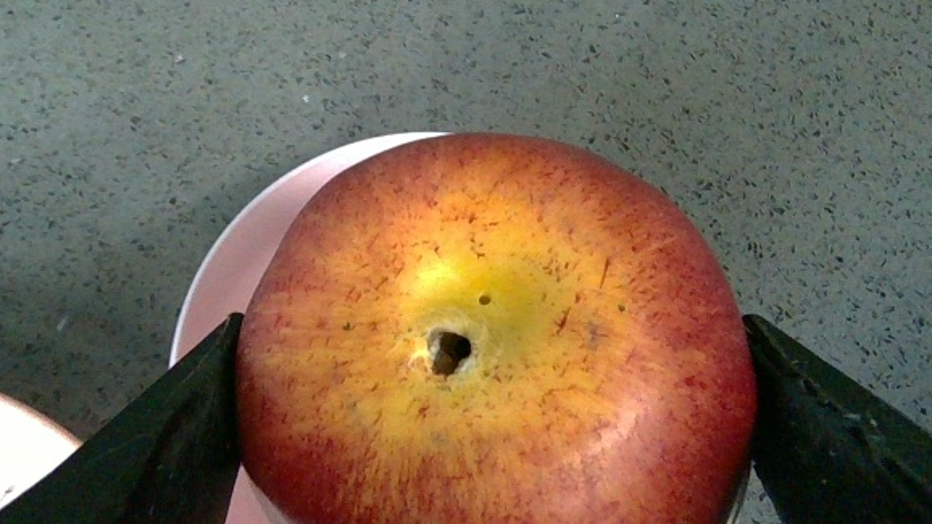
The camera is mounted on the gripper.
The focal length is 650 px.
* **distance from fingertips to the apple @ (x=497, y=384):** 3 centimeters.
